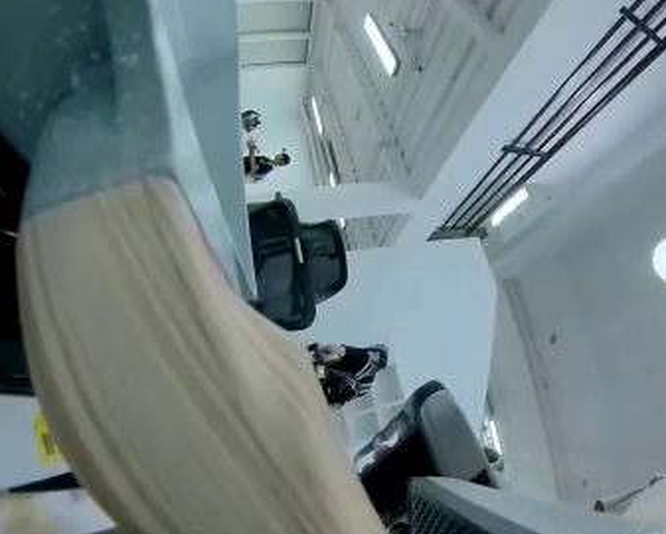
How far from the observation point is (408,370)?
306.2 centimetres

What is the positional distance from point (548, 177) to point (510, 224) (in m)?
1.106

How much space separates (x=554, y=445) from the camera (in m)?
3.369

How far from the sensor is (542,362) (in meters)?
3.849

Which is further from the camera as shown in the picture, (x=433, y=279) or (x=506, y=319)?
(x=506, y=319)

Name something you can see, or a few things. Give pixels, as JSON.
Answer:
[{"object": "wooden handle", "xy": [190, 412]}]

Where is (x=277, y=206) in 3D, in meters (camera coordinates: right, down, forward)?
(-0.212, -0.234, 1.178)

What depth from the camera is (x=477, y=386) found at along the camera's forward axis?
3.104 metres

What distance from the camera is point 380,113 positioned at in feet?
11.511

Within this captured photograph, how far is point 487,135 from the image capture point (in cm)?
208.6

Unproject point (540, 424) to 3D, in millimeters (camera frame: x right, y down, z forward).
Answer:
(3205, 2322, 3483)

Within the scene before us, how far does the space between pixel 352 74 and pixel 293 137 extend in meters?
1.504

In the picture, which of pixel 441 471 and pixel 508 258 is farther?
pixel 508 258

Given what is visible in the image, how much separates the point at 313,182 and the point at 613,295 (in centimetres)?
451.0

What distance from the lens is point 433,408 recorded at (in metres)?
0.164

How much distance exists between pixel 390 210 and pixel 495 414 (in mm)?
4064

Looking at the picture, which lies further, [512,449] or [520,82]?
[512,449]

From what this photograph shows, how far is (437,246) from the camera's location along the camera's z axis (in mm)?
3658
